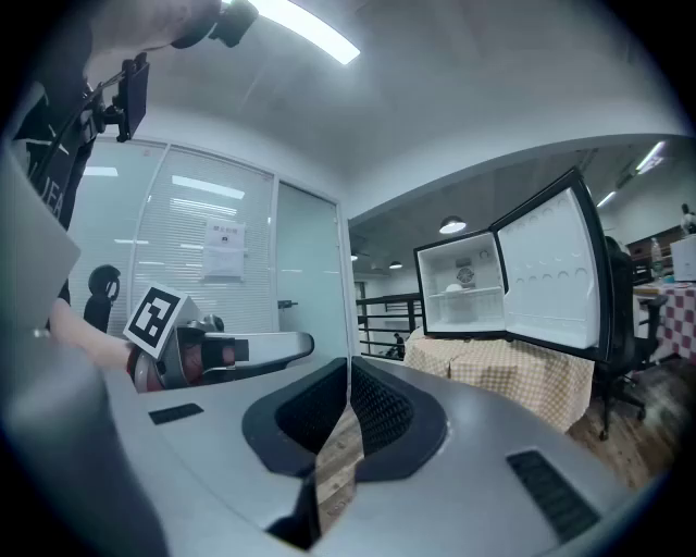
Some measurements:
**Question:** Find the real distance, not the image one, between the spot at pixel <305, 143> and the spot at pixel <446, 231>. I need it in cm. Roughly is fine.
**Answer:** approximately 281 cm

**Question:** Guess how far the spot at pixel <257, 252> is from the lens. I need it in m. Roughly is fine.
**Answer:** approximately 1.31 m

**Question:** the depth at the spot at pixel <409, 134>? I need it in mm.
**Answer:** approximately 1689 mm

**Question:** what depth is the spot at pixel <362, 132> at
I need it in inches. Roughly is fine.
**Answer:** approximately 75 in

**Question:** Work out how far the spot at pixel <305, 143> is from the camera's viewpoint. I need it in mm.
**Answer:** approximately 1892 mm

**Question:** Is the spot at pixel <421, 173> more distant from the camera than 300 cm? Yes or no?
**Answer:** no

